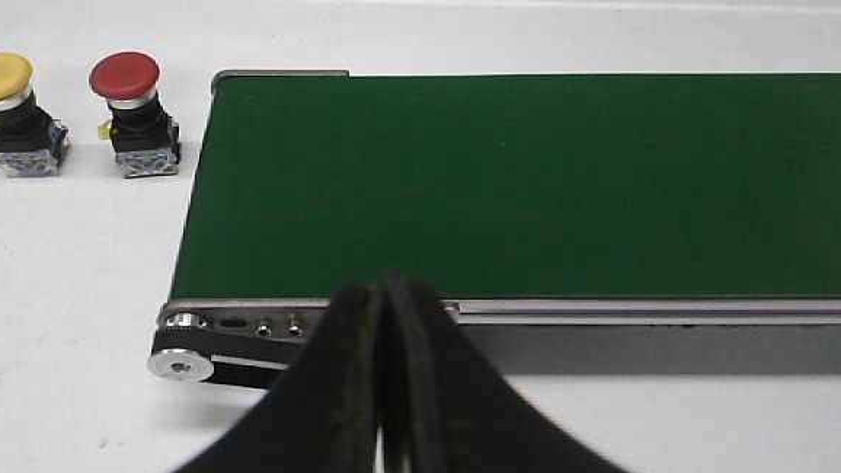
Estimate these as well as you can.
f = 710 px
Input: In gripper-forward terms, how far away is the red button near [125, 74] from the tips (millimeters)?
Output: roughly 306 mm
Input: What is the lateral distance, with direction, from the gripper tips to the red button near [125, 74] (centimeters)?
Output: left 13.9 cm
